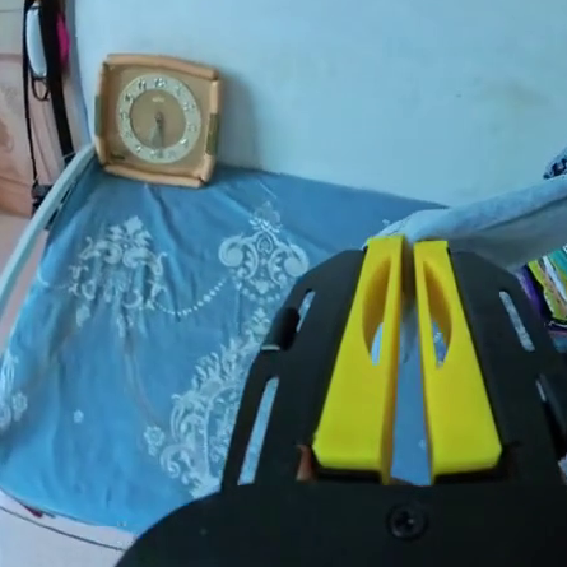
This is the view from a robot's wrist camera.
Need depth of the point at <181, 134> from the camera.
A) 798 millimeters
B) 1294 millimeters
B
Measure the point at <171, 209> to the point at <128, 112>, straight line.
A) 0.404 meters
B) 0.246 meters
A
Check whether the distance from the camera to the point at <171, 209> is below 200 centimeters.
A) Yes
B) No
A
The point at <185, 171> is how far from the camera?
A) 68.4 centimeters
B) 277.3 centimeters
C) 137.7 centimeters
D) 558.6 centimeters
C
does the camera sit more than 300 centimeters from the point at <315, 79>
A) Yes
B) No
B
